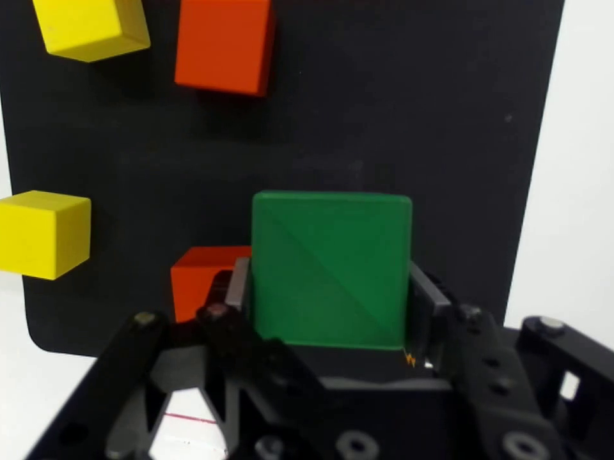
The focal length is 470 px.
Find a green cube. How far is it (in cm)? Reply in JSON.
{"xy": [331, 237], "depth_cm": 15.4}
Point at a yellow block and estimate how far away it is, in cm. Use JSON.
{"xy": [41, 219], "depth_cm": 30.4}
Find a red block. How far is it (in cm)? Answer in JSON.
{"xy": [226, 26], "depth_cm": 25.5}
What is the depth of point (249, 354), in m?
0.104
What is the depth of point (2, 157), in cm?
35.9
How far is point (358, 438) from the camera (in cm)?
7.6
